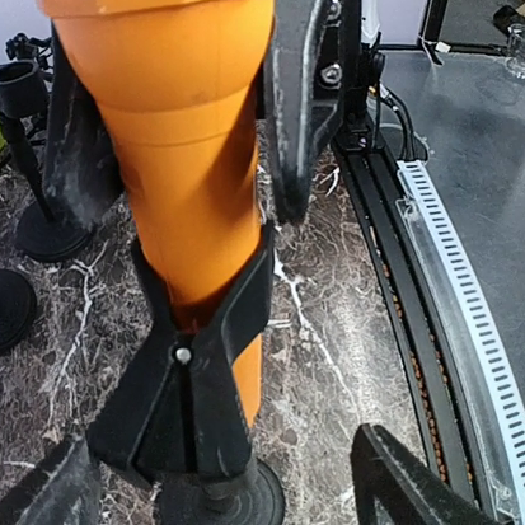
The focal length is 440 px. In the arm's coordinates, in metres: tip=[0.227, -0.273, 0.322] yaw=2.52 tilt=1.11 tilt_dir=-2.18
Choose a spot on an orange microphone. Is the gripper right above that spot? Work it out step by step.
Orange microphone: at (158, 0)
Spot straight below the gripper: (227, 453)
Error right in the picture ≈ -0.007 m
Error up in the picture ≈ 0.053 m
Picture right, in the arm's axes = (cos(yaw), sin(yaw)) = (cos(2.52), sin(2.52)) = (-0.813, 0.582)
Picture up, in the arm's axes = (-sin(yaw), cos(yaw)) = (-0.582, -0.813)
Move = error right · picture right + error up · picture up = -0.007 · (-0.813, 0.582) + 0.053 · (-0.582, -0.813) = (-0.025, -0.047) m
Target = tip + move = (0.227, -0.273) + (-0.025, -0.047) = (0.202, -0.320) m
Distance to move = √((-0.025)² + (-0.047)²) = 0.053 m
Lined up (within 0.02 m)? 0.053 ≥ 0.02, so no
